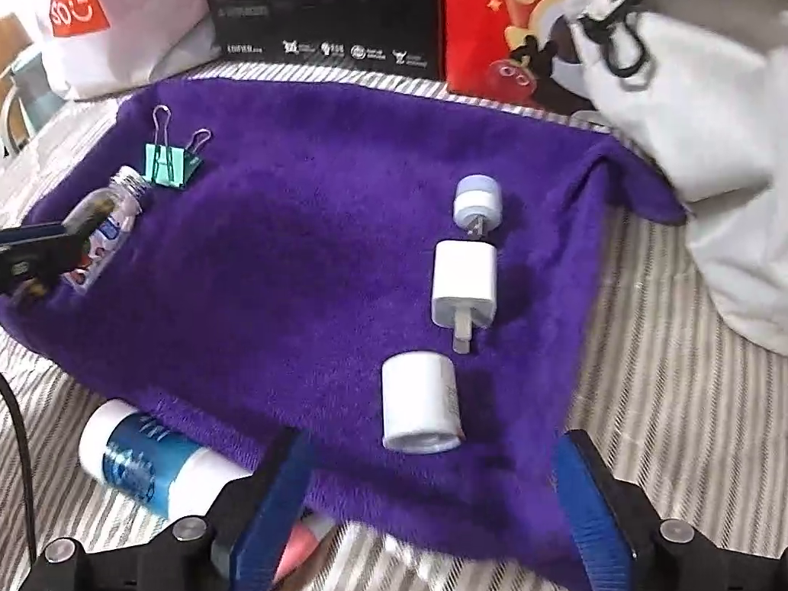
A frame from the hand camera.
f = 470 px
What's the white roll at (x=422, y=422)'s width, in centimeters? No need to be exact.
3 cm
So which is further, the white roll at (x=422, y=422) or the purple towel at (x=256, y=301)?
the purple towel
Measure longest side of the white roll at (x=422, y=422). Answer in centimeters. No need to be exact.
4 cm
